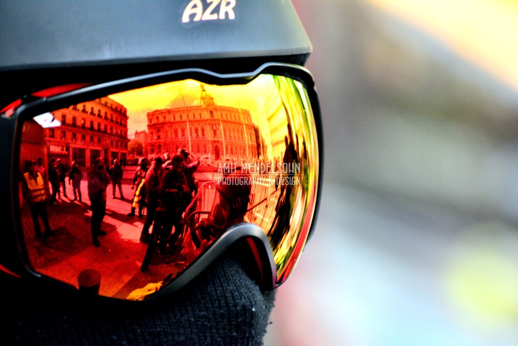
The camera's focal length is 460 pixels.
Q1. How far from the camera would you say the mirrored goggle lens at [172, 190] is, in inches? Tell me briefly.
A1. 8.8in.

